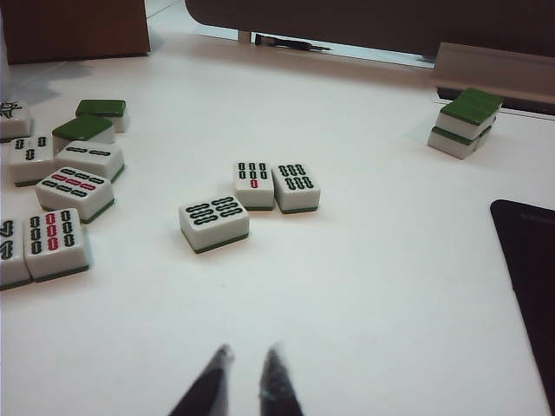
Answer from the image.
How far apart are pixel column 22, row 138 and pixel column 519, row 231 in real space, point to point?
Estimated: 460 mm.

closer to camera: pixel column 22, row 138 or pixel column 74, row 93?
Pixel column 22, row 138 is nearer.

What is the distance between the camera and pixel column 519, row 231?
It's about 341 mm away.

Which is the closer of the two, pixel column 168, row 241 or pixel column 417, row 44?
The nearer one is pixel column 168, row 241.

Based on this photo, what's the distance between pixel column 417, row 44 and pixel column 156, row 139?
Roughly 470 mm in a straight line.

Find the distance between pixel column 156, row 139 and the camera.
The camera is 428 mm from pixel column 156, row 139.

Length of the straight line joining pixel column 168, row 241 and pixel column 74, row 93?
It's about 320 mm.

